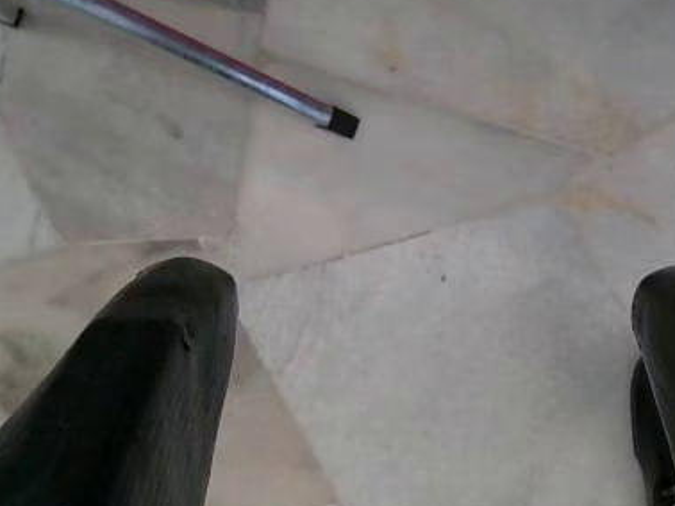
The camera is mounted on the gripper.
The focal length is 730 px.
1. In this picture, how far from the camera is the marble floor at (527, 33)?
643mm
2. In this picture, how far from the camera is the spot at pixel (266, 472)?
689mm
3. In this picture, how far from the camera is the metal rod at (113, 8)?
531mm
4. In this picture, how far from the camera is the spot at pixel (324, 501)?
672mm
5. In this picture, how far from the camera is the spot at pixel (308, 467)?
678mm
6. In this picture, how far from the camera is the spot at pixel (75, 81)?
775mm
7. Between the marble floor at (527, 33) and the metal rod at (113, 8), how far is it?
352mm
